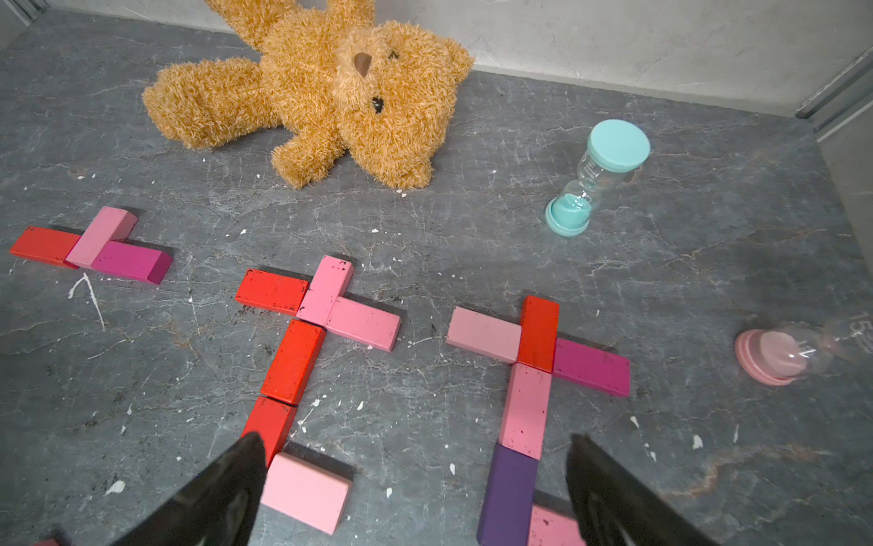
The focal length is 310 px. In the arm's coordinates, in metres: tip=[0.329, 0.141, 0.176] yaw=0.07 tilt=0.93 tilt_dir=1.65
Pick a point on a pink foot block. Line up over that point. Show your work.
Pink foot block: at (304, 492)
Where the gripper would land: (421, 442)
Error right in the image ≈ -0.083 m
Error up in the image ≈ -0.030 m
Image right, in the arm's axes = (cos(yaw), sin(yaw)) = (cos(0.07), sin(0.07)) = (0.998, 0.070)
Image up, in the arm's axes = (-sin(yaw), cos(yaw)) = (-0.070, 0.998)
Move = error right × image right + error up × image up = -0.083 × (0.998, 0.070) + (-0.030) × (-0.070, 0.998) = (-0.081, -0.036) m
Target = tip + move = (0.329, 0.141) + (-0.081, -0.036) = (0.248, 0.105) m
Distance to move = √((-0.081)² + (-0.036)²) = 0.089 m
Lined up already (within 0.02 m)? 0.089 ≥ 0.02, so no
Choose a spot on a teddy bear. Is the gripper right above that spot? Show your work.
Teddy bear: at (356, 84)
Where the gripper would land: (421, 442)
Error right in the image ≈ -0.060 m
Error up in the image ≈ 0.257 m
Image right, in the arm's axes = (cos(yaw), sin(yaw)) = (cos(0.07), sin(0.07)) = (0.998, 0.070)
Image up, in the arm's axes = (-sin(yaw), cos(yaw)) = (-0.070, 0.998)
Move = error right × image right + error up × image up = -0.060 × (0.998, 0.070) + 0.257 × (-0.070, 0.998) = (-0.078, 0.252) m
Target = tip + move = (0.329, 0.141) + (-0.078, 0.252) = (0.251, 0.393) m
Distance to move = √((-0.078)² + 0.252²) = 0.264 m
Lined up (within 0.02 m)? 0.264 ≥ 0.02, so no
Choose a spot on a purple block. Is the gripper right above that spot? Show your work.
Purple block: at (507, 505)
Where the gripper would land: (421, 442)
Error right in the image ≈ 0.061 m
Error up in the image ≈ -0.035 m
Image right, in the arm's axes = (cos(yaw), sin(yaw)) = (cos(0.07), sin(0.07)) = (0.998, 0.070)
Image up, in the arm's axes = (-sin(yaw), cos(yaw)) = (-0.070, 0.998)
Move = error right × image right + error up × image up = 0.061 × (0.998, 0.070) + (-0.035) × (-0.070, 0.998) = (0.063, -0.031) m
Target = tip + move = (0.329, 0.141) + (0.063, -0.031) = (0.392, 0.110) m
Distance to move = √(0.063² + (-0.031)²) = 0.070 m
Lined up (within 0.02 m)? 0.070 ≥ 0.02, so no
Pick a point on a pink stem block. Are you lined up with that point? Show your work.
Pink stem block: at (113, 222)
Where the gripper would land: (421, 442)
Error right in the image ≈ -0.313 m
Error up in the image ≈ 0.180 m
Image right, in the arm's axes = (cos(yaw), sin(yaw)) = (cos(0.07), sin(0.07)) = (0.998, 0.070)
Image up, in the arm's axes = (-sin(yaw), cos(yaw)) = (-0.070, 0.998)
Move = error right × image right + error up × image up = -0.313 × (0.998, 0.070) + 0.180 × (-0.070, 0.998) = (-0.325, 0.158) m
Target = tip + move = (0.329, 0.141) + (-0.325, 0.158) = (0.004, 0.299) m
Distance to move = √((-0.325)² + 0.158²) = 0.361 m
Lined up (within 0.02 m)? 0.361 ≥ 0.02, so no
